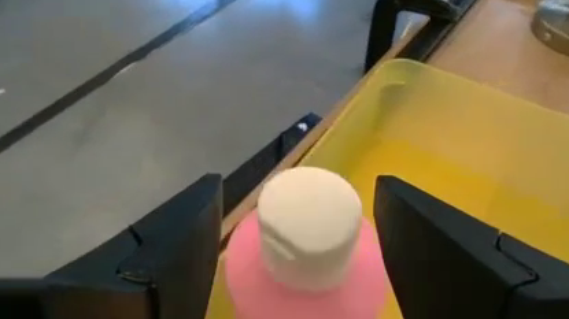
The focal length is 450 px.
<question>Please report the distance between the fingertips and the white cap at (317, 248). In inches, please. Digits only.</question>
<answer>0.6</answer>
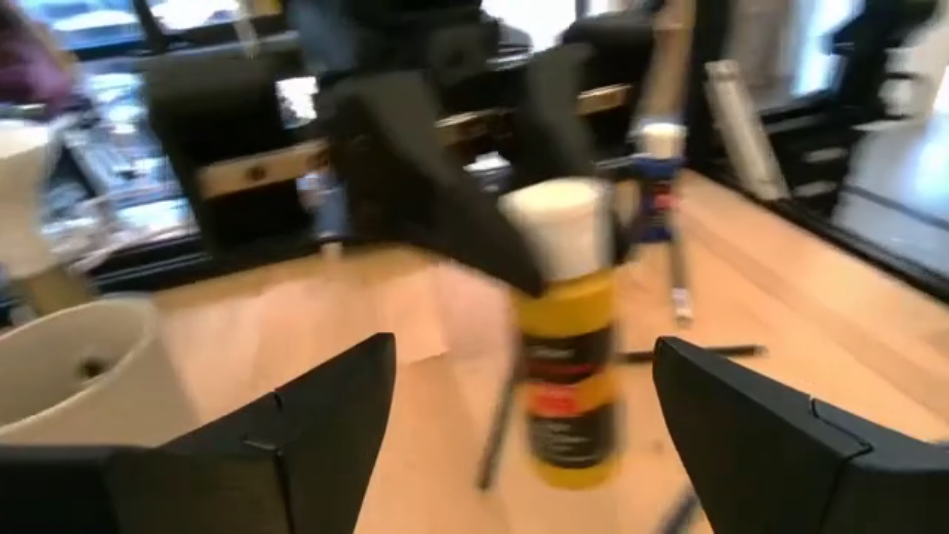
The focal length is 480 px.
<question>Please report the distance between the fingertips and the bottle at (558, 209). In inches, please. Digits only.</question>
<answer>1.6</answer>
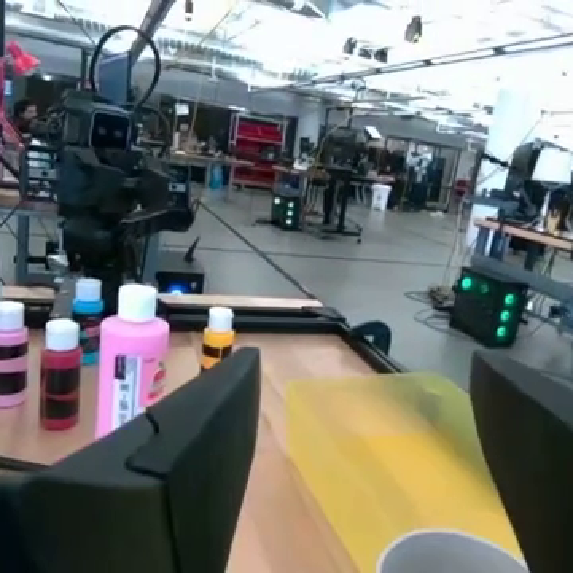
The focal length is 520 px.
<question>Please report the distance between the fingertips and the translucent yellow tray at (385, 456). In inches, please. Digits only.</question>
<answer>17.2</answer>
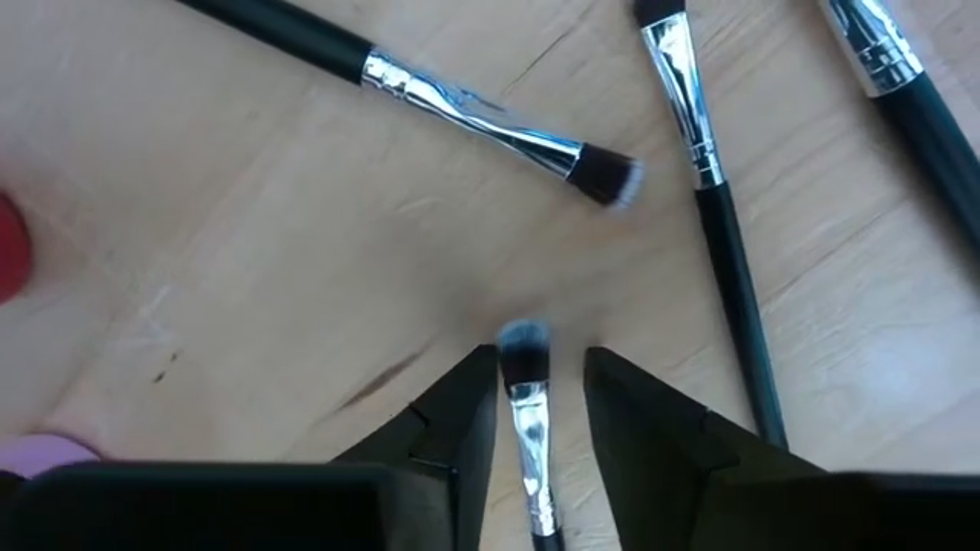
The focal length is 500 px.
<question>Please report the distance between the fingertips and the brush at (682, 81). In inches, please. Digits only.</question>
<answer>2.5</answer>
